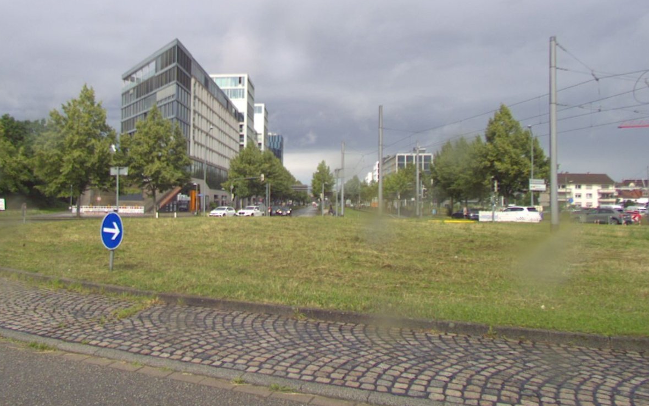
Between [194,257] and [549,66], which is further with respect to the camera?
[549,66]

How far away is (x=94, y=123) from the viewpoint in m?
55.8

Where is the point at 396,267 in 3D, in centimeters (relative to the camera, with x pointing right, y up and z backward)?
(117, -105, -964)

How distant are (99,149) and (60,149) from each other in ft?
13.8

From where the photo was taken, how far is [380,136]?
4277cm

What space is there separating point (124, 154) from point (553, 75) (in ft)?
150

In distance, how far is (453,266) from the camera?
10.1m

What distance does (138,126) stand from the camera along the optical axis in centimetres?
5925

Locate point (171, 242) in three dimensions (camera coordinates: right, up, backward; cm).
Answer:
(-419, -105, -1462)

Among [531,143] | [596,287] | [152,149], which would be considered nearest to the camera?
[596,287]

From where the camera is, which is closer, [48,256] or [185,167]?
[48,256]

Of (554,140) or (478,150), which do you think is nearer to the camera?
(554,140)

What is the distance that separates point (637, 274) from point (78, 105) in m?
54.2

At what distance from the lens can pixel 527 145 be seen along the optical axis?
73.3 m

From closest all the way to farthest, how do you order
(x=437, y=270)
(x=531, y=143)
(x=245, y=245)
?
(x=437, y=270), (x=245, y=245), (x=531, y=143)

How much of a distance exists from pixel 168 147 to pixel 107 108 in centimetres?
772

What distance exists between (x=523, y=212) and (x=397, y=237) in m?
42.3

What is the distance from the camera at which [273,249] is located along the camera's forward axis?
12.2m

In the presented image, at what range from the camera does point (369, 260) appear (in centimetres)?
1035

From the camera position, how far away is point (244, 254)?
11.5 m

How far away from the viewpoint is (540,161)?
74160 mm

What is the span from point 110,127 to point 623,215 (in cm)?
4780

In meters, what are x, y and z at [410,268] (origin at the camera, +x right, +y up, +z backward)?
(1.41, -1.07, -9.64)
